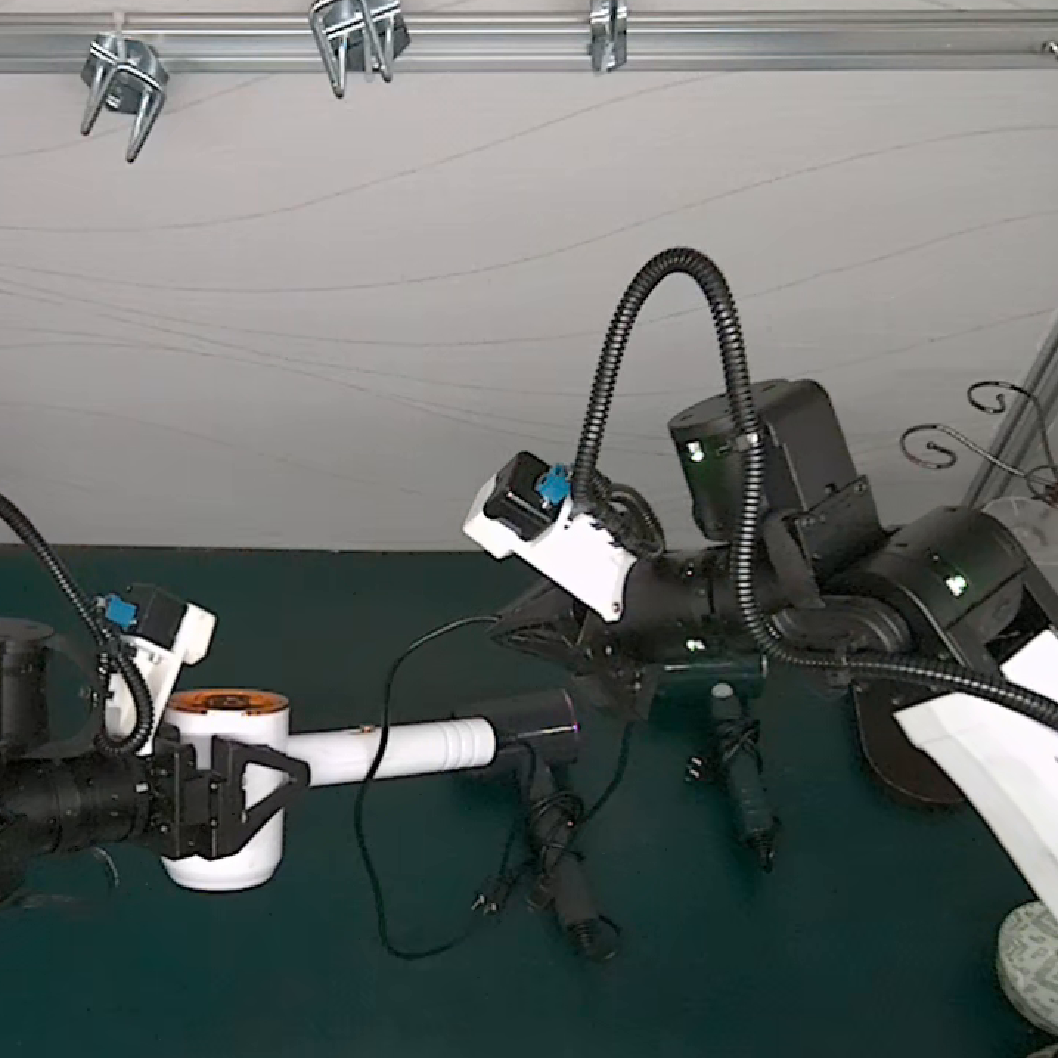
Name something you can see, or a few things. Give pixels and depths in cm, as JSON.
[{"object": "grey hair dryer", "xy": [554, 807], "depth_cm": 97.8}, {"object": "grey dryer black cord", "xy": [483, 900], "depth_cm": 95.5}, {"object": "green hair dryer", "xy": [762, 810], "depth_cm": 99.2}]
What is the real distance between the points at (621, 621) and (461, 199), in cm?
54.5
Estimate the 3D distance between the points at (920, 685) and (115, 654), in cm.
39.8
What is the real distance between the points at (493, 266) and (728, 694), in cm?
47.0
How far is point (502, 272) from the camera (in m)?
1.020
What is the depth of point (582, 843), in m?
0.989
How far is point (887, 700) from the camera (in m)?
0.455
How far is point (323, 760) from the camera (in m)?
0.684
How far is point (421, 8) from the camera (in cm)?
82.9
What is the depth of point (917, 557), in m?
0.444
